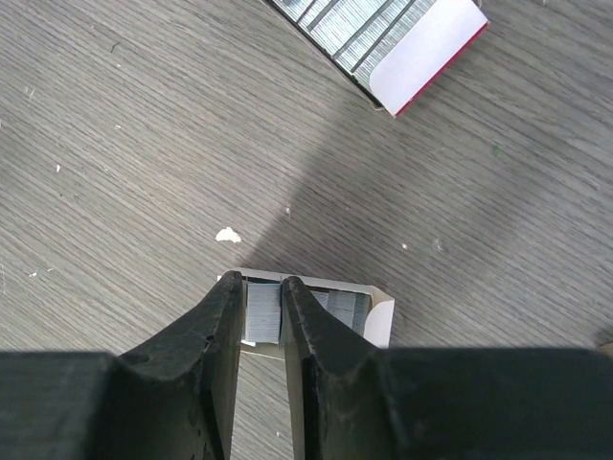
**Question:** Assess if the open small whitish box at <380, 314> is at a larger distance from the camera than the red-and-white box at <428, 34>. Reply YES or NO.
**Answer:** YES

**Question:** Depth of point <158, 84> from the viewer? Answer in a sentence.
**Answer:** Point <158, 84> sits 15.5 centimeters from the camera.

**Question:** Depth estimate for point <482, 300>, please. Answer in a sentence.
**Answer:** In this image, the depth of point <482, 300> is roughly 15.3 centimeters.

**Question:** How far would I have to move to get from the red-and-white box at <428, 34> to the staples at <262, 321> in a straight line? Answer in a sentence.
**Answer:** The distance separating the red-and-white box at <428, 34> and the staples at <262, 321> is roughly 10.8 centimeters.

**Question:** Could you check which is nearer to the camera, point <130, 295> or the staples at <262, 321>? Answer in a sentence.
**Answer:** Between point <130, 295> and the staples at <262, 321>, the one that comes first in depth is the staples at <262, 321>.

**Question:** Relative to point <406, 74>, how far back does point <109, 191> sit? Answer in a sentence.
**Answer:** Depth-wise, point <109, 191> exceeds point <406, 74> by 4.6 centimeters.

**Question:** I need to know if point <378, 115> is closer than 30 centimeters to the camera. Reply YES or NO.
**Answer:** YES

